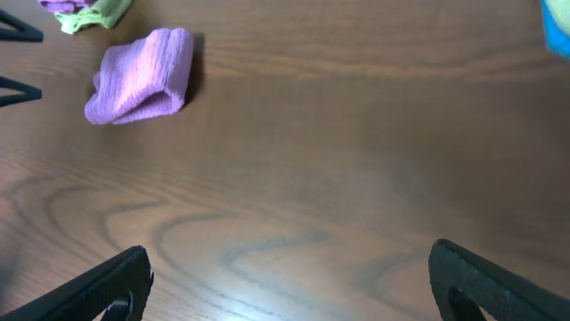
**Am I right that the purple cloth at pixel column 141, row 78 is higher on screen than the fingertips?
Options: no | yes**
yes

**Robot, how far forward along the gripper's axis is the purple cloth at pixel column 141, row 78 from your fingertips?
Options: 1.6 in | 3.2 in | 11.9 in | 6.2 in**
11.9 in

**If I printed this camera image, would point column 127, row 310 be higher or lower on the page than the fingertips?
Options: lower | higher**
lower

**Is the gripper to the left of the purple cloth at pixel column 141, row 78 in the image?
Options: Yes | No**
No

